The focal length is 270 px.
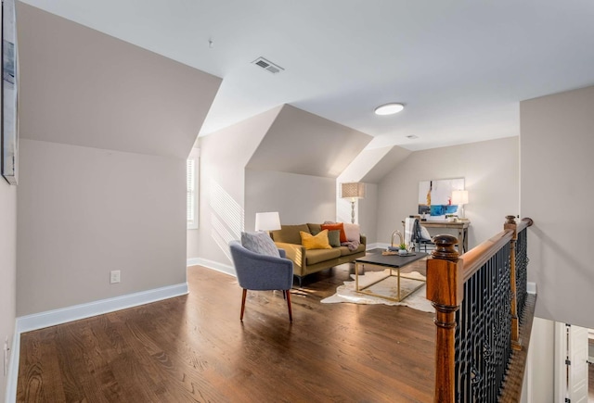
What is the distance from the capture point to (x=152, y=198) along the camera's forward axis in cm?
336

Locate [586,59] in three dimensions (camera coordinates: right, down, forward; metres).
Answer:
(2.78, -1.37, 2.63)

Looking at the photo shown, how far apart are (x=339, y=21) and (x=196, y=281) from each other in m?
3.81

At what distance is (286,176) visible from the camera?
16.8 ft

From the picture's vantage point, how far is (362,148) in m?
5.70

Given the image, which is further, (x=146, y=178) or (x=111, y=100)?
(x=146, y=178)

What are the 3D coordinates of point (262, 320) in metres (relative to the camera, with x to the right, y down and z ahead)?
(-0.35, 1.21, 2.79)

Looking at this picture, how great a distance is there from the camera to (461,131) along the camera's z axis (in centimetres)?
511

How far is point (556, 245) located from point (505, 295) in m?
2.13

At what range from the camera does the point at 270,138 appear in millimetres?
4102

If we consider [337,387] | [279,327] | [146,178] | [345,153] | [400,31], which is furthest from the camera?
[345,153]

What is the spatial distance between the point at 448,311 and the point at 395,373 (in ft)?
4.40

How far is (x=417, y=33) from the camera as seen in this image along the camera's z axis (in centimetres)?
221

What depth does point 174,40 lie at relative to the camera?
2.26 m

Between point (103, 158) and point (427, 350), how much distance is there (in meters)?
3.67

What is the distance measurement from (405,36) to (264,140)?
7.61 ft

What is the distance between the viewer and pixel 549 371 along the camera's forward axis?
438cm

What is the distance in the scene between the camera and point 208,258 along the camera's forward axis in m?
5.07

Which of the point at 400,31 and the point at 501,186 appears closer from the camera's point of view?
the point at 400,31

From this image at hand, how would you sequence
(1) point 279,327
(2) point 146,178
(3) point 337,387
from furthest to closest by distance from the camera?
(2) point 146,178 > (1) point 279,327 > (3) point 337,387

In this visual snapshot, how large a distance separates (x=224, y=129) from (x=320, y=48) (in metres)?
2.71

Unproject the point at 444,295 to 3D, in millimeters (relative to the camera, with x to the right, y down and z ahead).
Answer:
(474, 302, 882)

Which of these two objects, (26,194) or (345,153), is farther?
(345,153)
